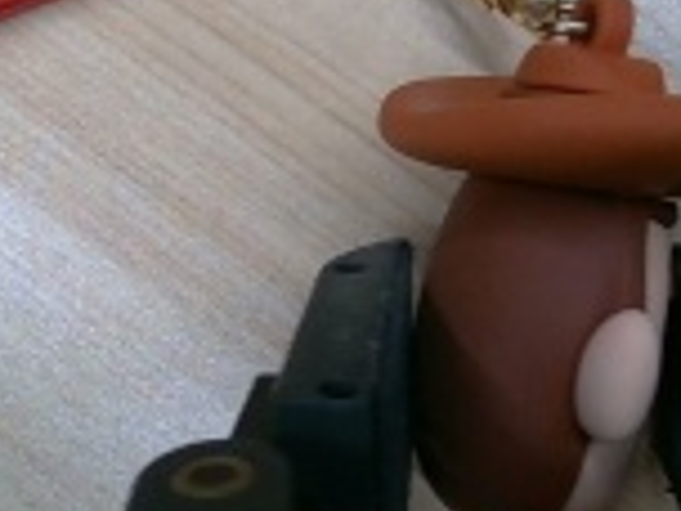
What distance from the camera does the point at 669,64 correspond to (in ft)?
0.35

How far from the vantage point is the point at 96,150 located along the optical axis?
0.379 ft

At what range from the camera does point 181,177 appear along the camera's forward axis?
114 millimetres

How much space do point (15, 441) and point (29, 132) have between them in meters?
0.04

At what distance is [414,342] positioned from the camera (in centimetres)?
8.7

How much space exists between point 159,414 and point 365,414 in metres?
0.05

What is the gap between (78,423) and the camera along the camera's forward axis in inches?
4.54

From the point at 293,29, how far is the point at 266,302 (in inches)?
1.23

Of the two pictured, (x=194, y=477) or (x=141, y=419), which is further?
(x=141, y=419)

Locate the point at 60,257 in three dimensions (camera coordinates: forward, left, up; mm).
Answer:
(116, 31, 0)

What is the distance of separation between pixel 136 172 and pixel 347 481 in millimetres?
55

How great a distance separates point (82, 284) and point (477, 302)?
0.177 feet

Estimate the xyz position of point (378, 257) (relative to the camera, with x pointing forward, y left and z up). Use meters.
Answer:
(0.095, -0.004, 0.000)

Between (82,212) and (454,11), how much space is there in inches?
1.90

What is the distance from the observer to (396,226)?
0.364 ft

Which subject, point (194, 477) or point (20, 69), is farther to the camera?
point (20, 69)

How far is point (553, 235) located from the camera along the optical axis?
0.251 feet

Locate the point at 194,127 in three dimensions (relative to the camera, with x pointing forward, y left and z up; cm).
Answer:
(11.4, 1.6, 1.4)

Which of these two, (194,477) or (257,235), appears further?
(257,235)

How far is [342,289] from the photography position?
87mm

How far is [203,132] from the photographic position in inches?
4.48
